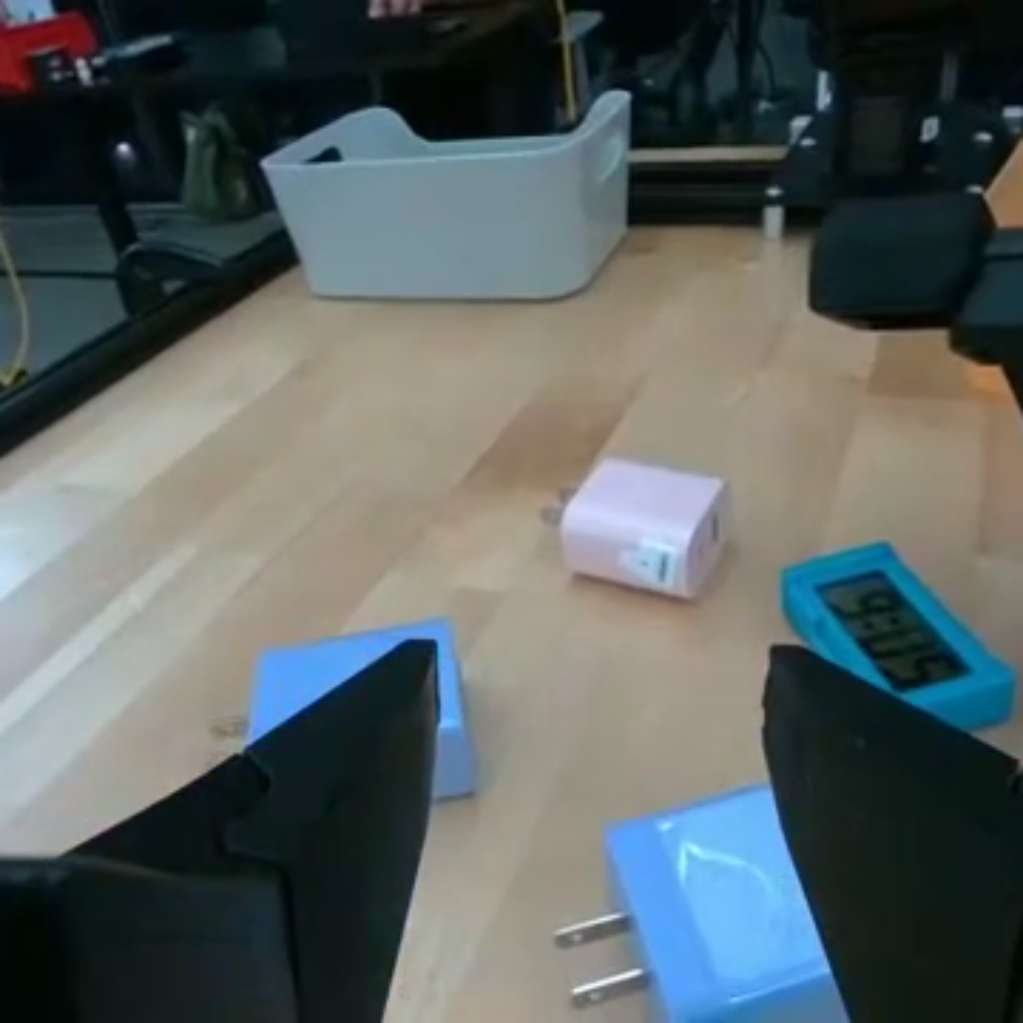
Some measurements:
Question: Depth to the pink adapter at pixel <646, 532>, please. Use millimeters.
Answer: Maybe 286 millimeters.

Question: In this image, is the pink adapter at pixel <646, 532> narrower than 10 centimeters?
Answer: yes

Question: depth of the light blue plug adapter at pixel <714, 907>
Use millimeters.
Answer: It's roughly 179 millimeters from the lens.

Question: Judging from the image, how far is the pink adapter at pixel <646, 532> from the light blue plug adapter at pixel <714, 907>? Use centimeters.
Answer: About 13 centimeters, straight-line.

